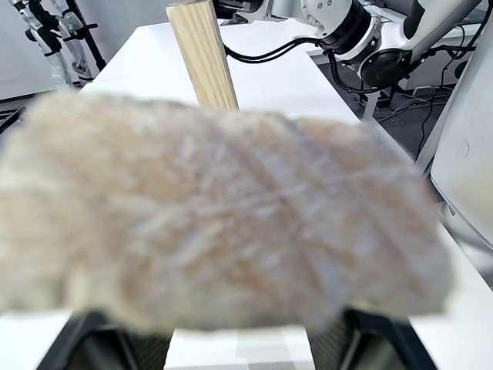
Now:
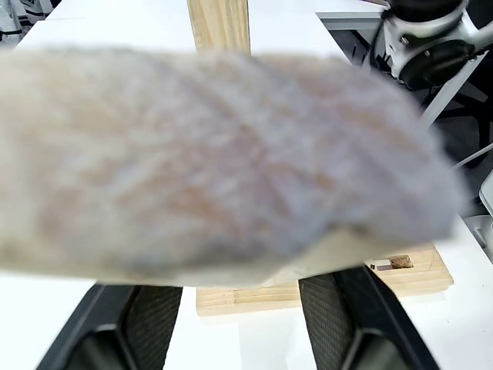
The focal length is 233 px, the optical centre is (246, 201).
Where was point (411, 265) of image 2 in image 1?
hidden
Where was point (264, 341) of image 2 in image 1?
hidden
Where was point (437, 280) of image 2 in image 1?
hidden
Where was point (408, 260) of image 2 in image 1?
hidden
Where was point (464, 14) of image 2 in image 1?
[387, 41]
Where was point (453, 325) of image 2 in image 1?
hidden
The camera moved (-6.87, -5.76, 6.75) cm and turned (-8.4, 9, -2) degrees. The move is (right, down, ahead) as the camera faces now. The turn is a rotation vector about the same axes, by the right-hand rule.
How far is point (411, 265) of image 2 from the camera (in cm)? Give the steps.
In image 1: hidden, so can't triangulate
Estimated depth ≈ 18.6 cm
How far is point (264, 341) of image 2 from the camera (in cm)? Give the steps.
In image 1: hidden, so can't triangulate
Estimated depth ≈ 19.8 cm
